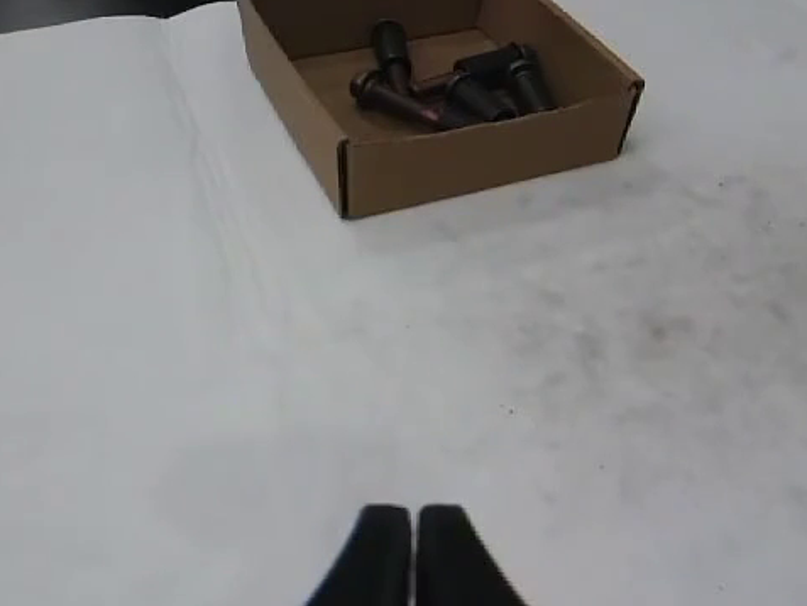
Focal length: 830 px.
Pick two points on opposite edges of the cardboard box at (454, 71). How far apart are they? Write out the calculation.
Real size ~ 16.4 cm
Opposite edges: (276, 110), (599, 41)
Size in pixels = sqrt((599 - 276)**2 + (110 - 41)**2) = 330 px
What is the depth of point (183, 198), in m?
0.39
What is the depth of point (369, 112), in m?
0.44
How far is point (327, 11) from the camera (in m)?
0.47
